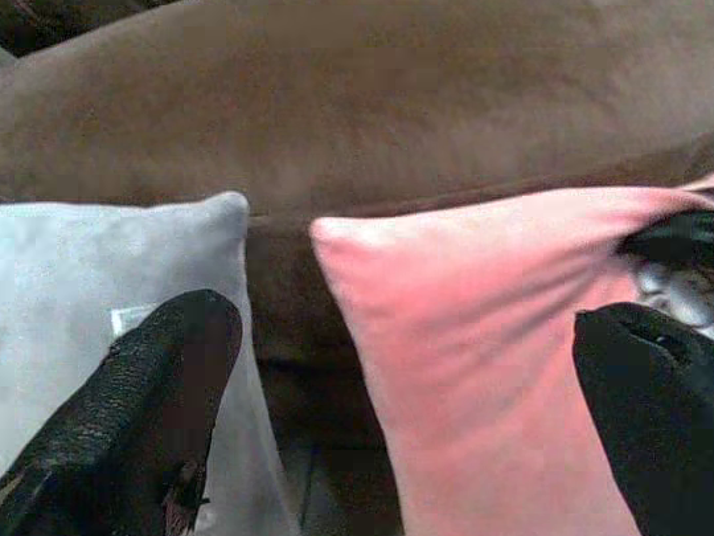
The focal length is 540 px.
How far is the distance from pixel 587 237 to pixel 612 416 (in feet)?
0.633

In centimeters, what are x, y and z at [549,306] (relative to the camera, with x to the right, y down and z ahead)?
(9.5, 1.9, 26.7)

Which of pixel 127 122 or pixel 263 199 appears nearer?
pixel 263 199

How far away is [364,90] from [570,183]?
137 millimetres

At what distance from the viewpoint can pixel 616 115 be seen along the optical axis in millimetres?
319

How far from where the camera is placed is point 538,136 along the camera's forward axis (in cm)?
31.5

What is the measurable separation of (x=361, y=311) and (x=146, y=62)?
0.897 ft

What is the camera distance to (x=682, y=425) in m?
0.070

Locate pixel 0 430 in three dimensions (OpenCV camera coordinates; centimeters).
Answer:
(-20.1, 9.2, 30.1)

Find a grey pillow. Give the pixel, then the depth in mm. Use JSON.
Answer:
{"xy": [77, 322], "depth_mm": 272}

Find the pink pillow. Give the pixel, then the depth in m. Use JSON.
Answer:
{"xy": [500, 388], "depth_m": 0.277}

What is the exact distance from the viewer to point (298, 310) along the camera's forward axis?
38.6 cm

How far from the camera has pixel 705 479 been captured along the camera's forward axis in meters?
0.066

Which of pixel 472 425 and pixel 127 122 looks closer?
pixel 472 425

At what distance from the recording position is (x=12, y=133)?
16.49 inches

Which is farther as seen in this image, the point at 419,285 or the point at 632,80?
the point at 632,80

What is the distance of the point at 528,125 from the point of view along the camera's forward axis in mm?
317

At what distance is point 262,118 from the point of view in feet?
1.129
